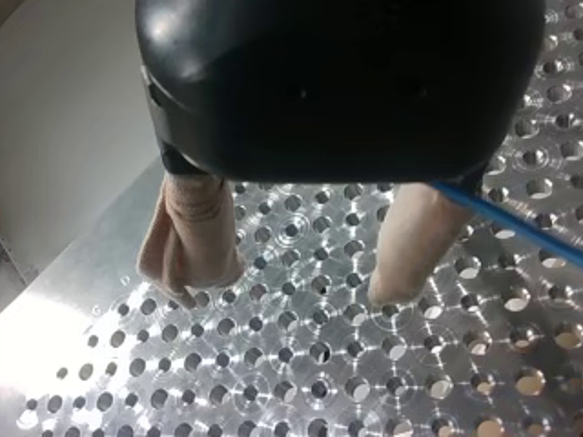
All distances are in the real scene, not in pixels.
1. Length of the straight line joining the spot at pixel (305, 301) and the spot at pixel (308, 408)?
1.7 inches.
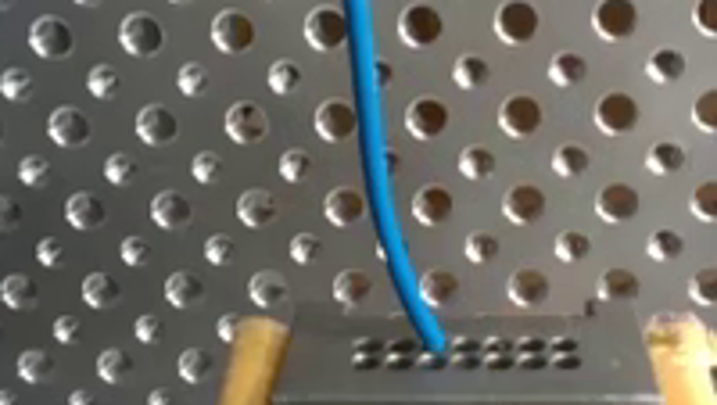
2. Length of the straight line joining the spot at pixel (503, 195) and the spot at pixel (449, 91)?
1.0 inches.
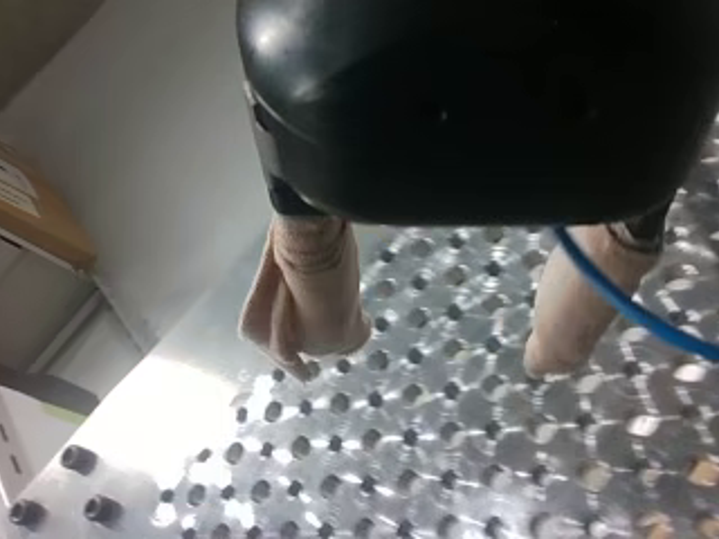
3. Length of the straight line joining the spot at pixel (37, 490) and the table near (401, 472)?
6.6 inches.
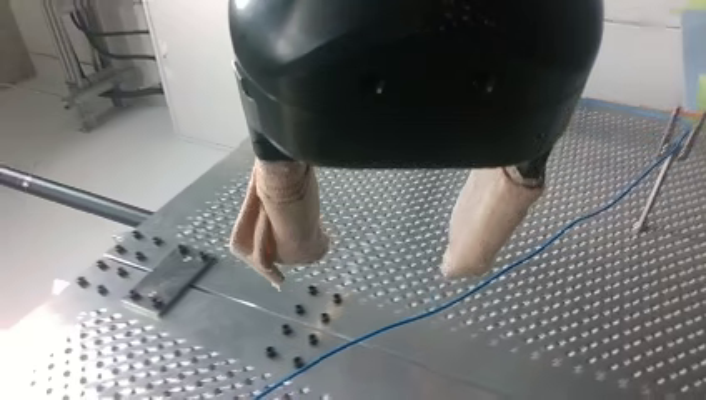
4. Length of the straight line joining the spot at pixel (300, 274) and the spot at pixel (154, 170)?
65.1 inches.
